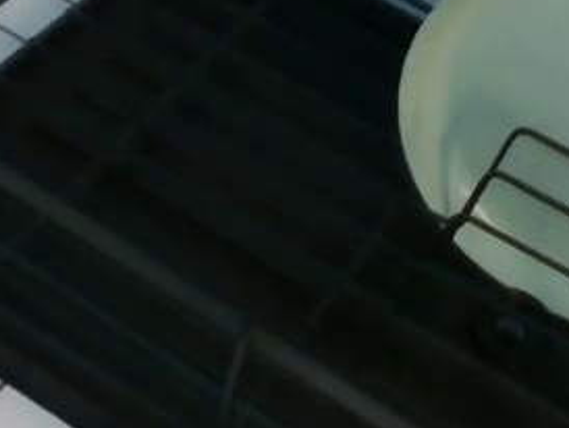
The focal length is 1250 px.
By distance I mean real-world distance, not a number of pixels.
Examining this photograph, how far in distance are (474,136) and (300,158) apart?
0.10 meters

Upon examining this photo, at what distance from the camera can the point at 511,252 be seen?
22.81 inches

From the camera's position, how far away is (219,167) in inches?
24.09

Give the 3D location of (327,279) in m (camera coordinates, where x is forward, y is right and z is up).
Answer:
(0.583, 0.020, -0.031)

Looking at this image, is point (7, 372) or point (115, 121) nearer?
point (7, 372)

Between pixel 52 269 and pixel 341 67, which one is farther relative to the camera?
pixel 341 67

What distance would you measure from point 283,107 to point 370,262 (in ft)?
0.34

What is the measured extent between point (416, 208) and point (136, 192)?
5.43 inches

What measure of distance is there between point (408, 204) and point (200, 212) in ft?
0.34

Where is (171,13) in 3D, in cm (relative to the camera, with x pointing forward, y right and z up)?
(67.1, -6.1, 10.8)

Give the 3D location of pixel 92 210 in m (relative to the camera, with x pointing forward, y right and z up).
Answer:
(0.584, -0.090, 0.001)

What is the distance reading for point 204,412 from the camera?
52.6 cm

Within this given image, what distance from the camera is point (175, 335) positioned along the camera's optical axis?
1.790 feet

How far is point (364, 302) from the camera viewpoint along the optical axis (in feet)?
1.91

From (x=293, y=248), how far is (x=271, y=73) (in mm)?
113

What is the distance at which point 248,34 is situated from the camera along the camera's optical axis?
0.67 metres

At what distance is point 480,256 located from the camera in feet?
1.91

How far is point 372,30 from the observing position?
695 mm

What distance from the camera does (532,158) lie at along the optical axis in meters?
0.57

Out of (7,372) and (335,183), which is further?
(335,183)

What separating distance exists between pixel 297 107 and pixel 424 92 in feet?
0.34
